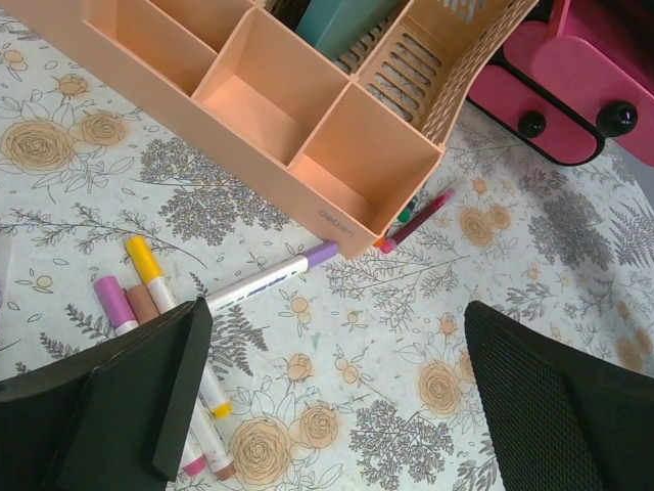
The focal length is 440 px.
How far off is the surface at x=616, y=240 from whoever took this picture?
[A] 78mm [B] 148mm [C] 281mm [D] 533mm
D
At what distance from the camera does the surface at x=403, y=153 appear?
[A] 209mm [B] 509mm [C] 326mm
C
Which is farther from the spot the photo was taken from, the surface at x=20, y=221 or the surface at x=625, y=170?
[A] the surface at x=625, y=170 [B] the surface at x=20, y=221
A
